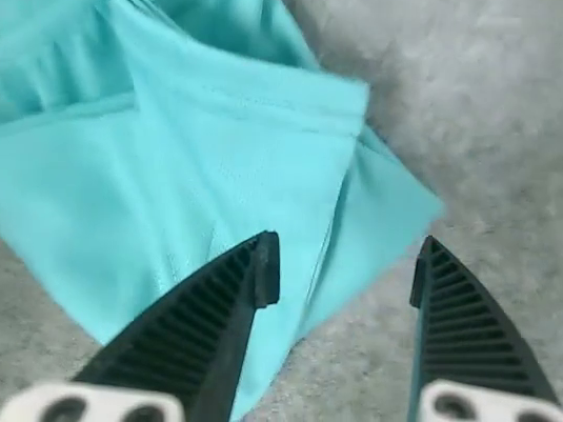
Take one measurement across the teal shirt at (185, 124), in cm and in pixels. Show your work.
True span ≈ 14.6 cm
Edge pixels: (26, 264), (297, 27)
Span in the image = √((297 − 26)² + (264 − 27)²) = 360 px
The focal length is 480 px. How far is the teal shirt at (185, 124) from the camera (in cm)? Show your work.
Distance = focal length × true span / span in the image = 480 × 14.6 / 360 = 19.5 cm
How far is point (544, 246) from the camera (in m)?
0.213
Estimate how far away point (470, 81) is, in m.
0.193
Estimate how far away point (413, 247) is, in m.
0.208
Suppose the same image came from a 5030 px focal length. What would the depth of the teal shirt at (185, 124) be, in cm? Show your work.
Distance = focal length × true span / span in the image = 5030 × 14.6 / 360 = 204.0 cm
